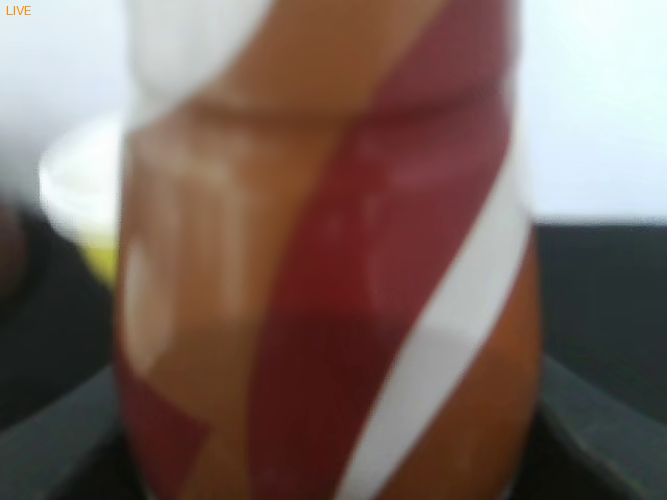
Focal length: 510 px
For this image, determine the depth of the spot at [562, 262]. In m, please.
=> 0.279 meters
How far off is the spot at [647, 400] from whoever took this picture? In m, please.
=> 0.211 meters
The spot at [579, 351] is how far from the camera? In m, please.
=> 0.233 meters
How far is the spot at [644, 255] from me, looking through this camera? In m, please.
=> 0.279 meters
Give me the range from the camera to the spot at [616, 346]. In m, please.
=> 0.234 meters
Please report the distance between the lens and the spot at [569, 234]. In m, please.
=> 0.296 meters
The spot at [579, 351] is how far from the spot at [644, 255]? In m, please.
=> 0.084 meters
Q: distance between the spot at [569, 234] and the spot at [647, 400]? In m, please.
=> 0.109 meters
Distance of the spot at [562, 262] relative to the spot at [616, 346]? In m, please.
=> 0.057 meters
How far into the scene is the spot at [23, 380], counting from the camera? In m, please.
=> 0.243 meters
